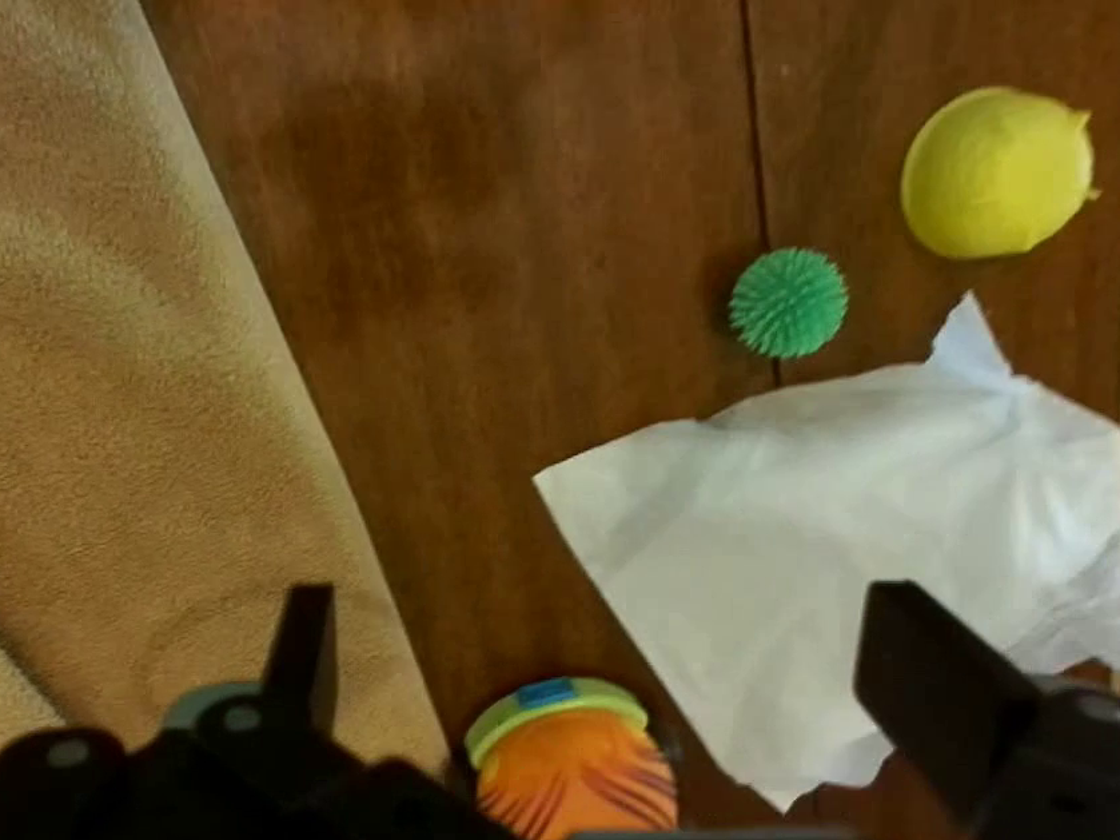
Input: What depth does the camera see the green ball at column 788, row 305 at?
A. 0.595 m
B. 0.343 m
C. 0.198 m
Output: B. 0.343 m
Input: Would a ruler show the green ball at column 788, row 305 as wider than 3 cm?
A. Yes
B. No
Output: A. Yes
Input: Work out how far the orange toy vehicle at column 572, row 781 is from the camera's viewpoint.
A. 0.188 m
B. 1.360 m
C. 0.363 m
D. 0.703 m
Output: C. 0.363 m
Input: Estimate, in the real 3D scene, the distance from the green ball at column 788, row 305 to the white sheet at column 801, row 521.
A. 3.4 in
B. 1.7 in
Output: A. 3.4 in
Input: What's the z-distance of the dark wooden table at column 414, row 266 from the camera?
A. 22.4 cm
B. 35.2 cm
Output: B. 35.2 cm
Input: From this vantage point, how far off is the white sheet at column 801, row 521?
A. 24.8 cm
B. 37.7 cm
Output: B. 37.7 cm
